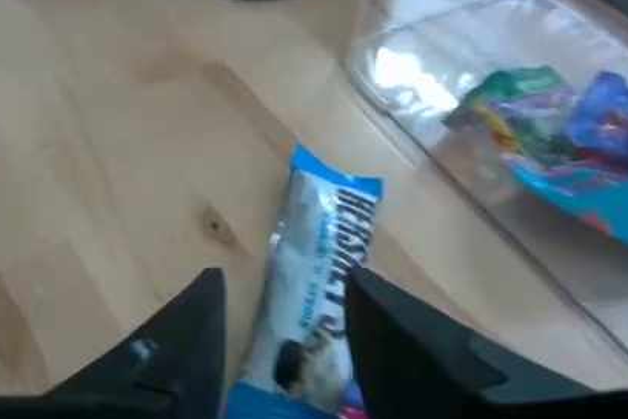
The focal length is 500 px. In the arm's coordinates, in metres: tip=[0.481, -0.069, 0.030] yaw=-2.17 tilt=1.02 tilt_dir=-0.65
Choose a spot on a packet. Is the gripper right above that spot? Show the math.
Packet: pixel (288, 390)
Spot straight below the gripper: (284, 335)
Error right in the image ≈ 0.001 m
Error up in the image ≈ -0.012 m
Image right, in the arm's axes = (cos(yaw), sin(yaw)) = (cos(-2.17), sin(-2.17)) = (-0.564, -0.826)
Image up, in the arm's axes = (-sin(yaw), cos(yaw)) = (0.826, -0.564)
Move = error right × image right + error up × image up = 0.001 × (-0.564, -0.826) + (-0.012) × (0.826, -0.564) = (-0.010, 0.006) m
Goal = tip + move = (0.481, -0.069) + (-0.010, 0.006) = (0.471, -0.063) m
Length of the move = √((-0.010)² + 0.006²) = 0.012 m
Lined up (within 0.02 m)? 0.012 < 0.02, so yes
